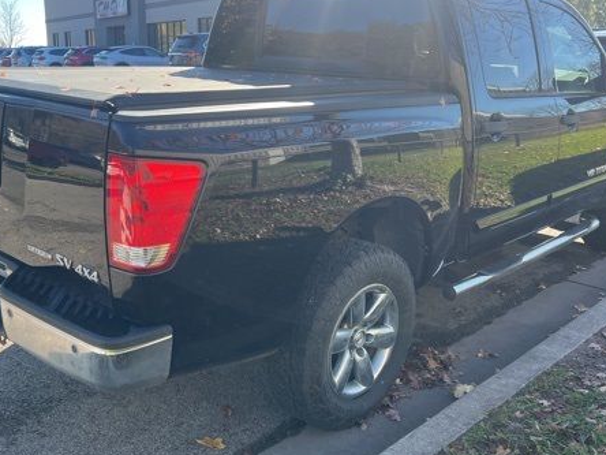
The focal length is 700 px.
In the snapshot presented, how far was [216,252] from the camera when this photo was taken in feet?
8.24

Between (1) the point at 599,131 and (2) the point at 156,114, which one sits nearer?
(2) the point at 156,114

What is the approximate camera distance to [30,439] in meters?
3.25

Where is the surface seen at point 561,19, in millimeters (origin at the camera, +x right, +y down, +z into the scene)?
(1771, -1423, 4881)

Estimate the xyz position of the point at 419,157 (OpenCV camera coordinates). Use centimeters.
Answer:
(56, -33, 339)

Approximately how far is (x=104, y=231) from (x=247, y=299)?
0.65 m

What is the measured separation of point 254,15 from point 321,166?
2.10 meters

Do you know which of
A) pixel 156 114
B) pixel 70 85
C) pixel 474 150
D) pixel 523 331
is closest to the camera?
pixel 156 114

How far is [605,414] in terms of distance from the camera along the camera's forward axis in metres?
3.41

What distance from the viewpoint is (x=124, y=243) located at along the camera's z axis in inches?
90.6

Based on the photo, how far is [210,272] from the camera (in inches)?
99.5

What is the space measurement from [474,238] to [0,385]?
277 centimetres

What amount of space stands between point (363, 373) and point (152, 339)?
1.35m

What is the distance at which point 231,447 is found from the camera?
3259mm

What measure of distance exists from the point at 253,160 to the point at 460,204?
1.63 metres

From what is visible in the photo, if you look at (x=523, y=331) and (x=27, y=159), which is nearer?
(x=27, y=159)

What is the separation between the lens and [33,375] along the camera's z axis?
151 inches

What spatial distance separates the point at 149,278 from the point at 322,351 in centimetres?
100

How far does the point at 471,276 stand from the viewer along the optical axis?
4.18 meters

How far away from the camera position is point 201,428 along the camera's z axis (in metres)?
3.41

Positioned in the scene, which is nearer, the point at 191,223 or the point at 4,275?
the point at 191,223

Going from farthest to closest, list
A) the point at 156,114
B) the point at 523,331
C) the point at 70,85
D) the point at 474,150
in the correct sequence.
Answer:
the point at 523,331 > the point at 474,150 > the point at 70,85 > the point at 156,114

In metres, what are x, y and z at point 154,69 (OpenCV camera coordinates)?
(-0.97, -1.04, 4.55)
